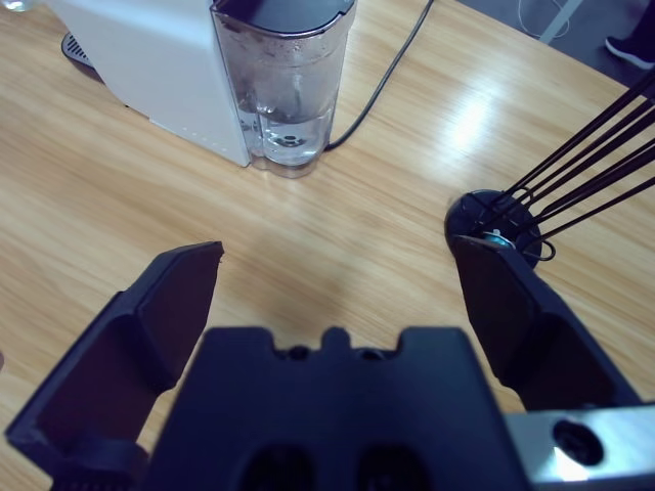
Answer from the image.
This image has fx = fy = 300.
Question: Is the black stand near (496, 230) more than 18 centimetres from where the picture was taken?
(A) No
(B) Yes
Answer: B

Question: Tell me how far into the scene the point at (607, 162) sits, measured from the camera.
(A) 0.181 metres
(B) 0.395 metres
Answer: B

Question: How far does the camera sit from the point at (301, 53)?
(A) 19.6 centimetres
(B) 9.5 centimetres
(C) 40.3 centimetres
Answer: A

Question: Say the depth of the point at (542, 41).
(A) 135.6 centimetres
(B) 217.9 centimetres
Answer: A

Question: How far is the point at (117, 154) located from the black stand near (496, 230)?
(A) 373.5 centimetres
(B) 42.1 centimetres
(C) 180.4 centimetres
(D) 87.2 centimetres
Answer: B

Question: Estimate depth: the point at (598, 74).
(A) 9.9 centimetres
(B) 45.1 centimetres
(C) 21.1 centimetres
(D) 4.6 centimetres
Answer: B

